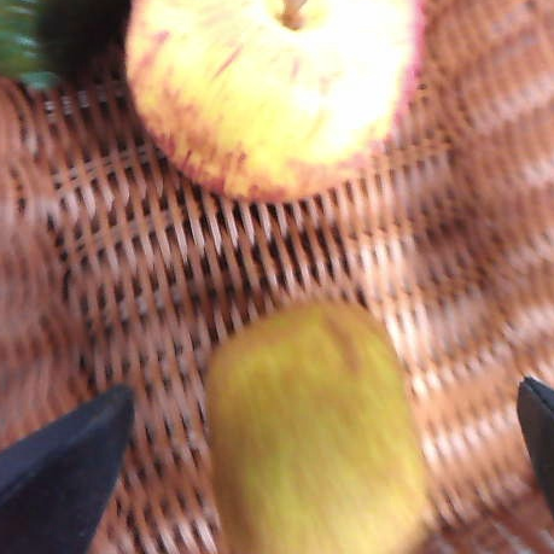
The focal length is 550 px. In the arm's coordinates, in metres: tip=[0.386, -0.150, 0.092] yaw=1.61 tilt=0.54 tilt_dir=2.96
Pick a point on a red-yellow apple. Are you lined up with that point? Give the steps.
Red-yellow apple: pixel (277, 76)
Spot straight below the gripper: (332, 396)
Offset right in the image ≈ -0.013 m
Offset up in the image ≈ 0.066 m
Image right, in the arm's axes = (cos(yaw), sin(yaw)) = (cos(1.61), sin(1.61)) = (-0.039, 0.999)
Image up, in the arm's axes = (-sin(yaw), cos(yaw)) = (-0.999, -0.039)
Move = offset right · image right + offset up · image up = -0.013 · (-0.039, 0.999) + 0.066 · (-0.999, -0.039) = (-0.065, -0.016) m
Goal = tip + move = (0.386, -0.150) + (-0.065, -0.016) = (0.321, -0.166) m
Distance to move = √((-0.065)² + (-0.016)²) = 0.067 m
Lined up (within 0.02 m)? 0.067 ≥ 0.02, so no
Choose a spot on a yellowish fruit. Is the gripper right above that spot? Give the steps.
Yellowish fruit: pixel (313, 438)
Spot straight below the gripper: (332, 396)
Offset right in the image ≈ -0.004 m
Offset up in the image ≈ -0.009 m
Image right, in the arm's axes = (cos(yaw), sin(yaw)) = (cos(1.61), sin(1.61)) = (-0.039, 0.999)
Image up, in the arm's axes = (-sin(yaw), cos(yaw)) = (-0.999, -0.039)
Move = offset right · image right + offset up · image up = -0.004 · (-0.039, 0.999) + (-0.009) · (-0.999, -0.039) = (0.009, -0.004) m
Goal = tip + move = (0.386, -0.150) + (0.009, -0.004) = (0.395, -0.154) m
Distance to move = √(0.009² + (-0.004)²) = 0.010 m
Lined up (within 0.02 m)? 0.010 < 0.02, so yes
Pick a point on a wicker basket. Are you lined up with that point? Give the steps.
Wicker basket: pixel (512, 216)
Spot straight below the gripper: (332, 396)
Offset right in the image ≈ 0.062 m
Offset up in the image ≈ 0.052 m
Image right, in the arm's axes = (cos(yaw), sin(yaw)) = (cos(1.61), sin(1.61)) = (-0.039, 0.999)
Image up, in the arm's axes = (-sin(yaw), cos(yaw)) = (-0.999, -0.039)
Move = offset right · image right + offset up · image up = 0.062 · (-0.039, 0.999) + 0.052 · (-0.999, -0.039) = (-0.054, 0.060) m
Goal = tip + move = (0.386, -0.150) + (-0.054, 0.060) = (0.332, -0.090) m
Distance to move = √((-0.054)² + 0.060²) = 0.081 m
Lined up (within 0.02 m)? 0.081 ≥ 0.02, so no
